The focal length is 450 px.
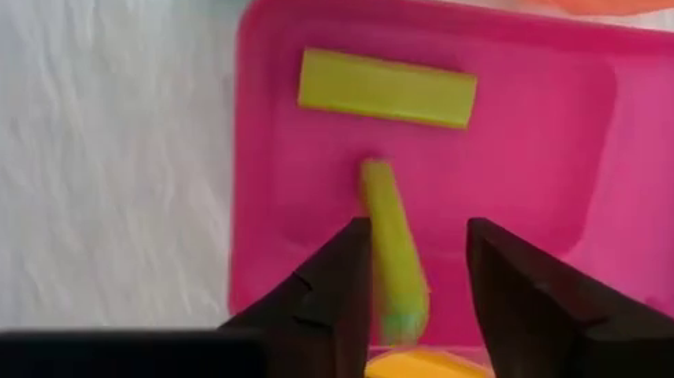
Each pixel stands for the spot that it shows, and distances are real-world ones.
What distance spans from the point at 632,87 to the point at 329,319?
0.21 meters

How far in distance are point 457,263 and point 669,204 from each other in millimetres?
100

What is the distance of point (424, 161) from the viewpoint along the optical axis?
0.708ft

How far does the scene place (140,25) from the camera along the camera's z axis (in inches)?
7.73

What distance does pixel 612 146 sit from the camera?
218 mm

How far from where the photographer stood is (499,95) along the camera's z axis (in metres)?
0.21

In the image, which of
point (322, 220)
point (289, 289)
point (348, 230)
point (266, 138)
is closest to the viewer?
point (289, 289)

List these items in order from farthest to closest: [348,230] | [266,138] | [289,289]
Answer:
[266,138], [348,230], [289,289]

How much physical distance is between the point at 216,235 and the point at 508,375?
6.81 inches

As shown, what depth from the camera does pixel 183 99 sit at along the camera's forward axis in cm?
20.7

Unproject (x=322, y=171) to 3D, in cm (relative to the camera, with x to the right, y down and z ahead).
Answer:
(-0.6, -0.9, 21.1)

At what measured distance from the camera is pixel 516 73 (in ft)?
0.68

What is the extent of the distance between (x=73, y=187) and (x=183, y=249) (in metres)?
0.06

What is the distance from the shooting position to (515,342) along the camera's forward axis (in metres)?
0.08

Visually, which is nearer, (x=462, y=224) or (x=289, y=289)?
(x=289, y=289)

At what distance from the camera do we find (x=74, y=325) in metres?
0.24

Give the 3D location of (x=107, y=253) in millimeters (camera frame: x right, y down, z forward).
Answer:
(-112, 31, 229)

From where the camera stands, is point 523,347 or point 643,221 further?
point 643,221

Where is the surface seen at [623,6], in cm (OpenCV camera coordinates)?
(13.4, -8.5, 19.5)

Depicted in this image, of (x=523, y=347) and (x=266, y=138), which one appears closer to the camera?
(x=523, y=347)

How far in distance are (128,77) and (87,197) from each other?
61 millimetres

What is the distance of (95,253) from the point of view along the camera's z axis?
229mm
